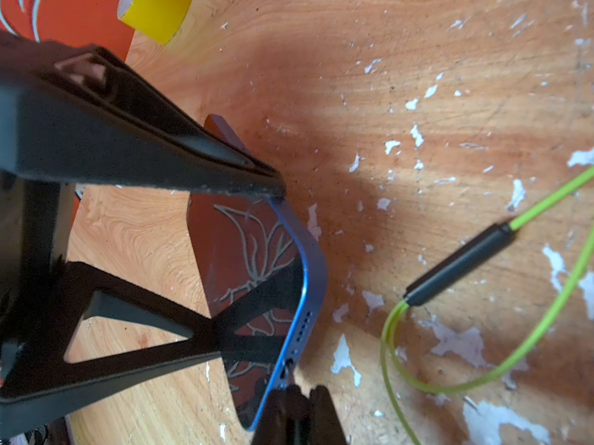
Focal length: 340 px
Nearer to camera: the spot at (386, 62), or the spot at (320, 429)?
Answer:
The spot at (320, 429)
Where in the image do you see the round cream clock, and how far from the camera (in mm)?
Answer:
I can't answer that: there isn't a round cream clock in the photo.
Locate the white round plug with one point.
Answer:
I can't spot any white round plug.
